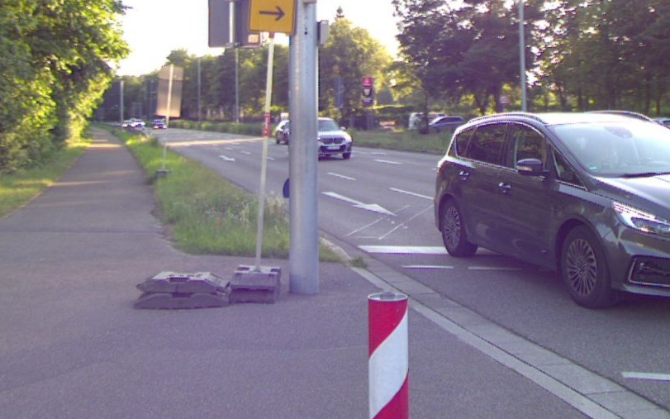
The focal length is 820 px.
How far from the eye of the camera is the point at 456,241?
9.82 m

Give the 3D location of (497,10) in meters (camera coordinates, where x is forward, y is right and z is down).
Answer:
(62.72, 12.64, -14.89)

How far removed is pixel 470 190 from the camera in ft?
30.3

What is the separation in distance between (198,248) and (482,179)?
357cm

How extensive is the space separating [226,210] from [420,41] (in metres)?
45.3

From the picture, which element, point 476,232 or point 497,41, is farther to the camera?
point 497,41

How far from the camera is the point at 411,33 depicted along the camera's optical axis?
5577cm

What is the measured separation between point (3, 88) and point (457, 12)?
4140 centimetres

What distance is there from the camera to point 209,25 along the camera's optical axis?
7892mm

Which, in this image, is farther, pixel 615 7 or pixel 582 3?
pixel 582 3

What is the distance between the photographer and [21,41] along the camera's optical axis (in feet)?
72.2

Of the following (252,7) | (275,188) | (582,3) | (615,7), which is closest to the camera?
(252,7)

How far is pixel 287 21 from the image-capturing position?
729 centimetres

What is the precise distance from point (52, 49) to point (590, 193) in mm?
20560

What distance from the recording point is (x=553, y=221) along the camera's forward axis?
7573 millimetres

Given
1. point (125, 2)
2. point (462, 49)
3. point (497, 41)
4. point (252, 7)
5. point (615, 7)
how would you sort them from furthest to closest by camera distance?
point (615, 7) > point (497, 41) > point (462, 49) > point (125, 2) > point (252, 7)

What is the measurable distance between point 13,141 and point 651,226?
65.9ft

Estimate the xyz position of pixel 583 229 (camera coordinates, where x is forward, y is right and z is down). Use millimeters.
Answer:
(7096, 2125, 158)

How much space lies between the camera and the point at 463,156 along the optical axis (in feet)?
31.4

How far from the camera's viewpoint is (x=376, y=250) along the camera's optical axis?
10.1m

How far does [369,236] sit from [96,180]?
11762 mm

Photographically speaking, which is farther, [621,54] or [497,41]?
[621,54]

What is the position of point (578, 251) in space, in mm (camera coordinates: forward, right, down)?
(7153, 2094, 340)
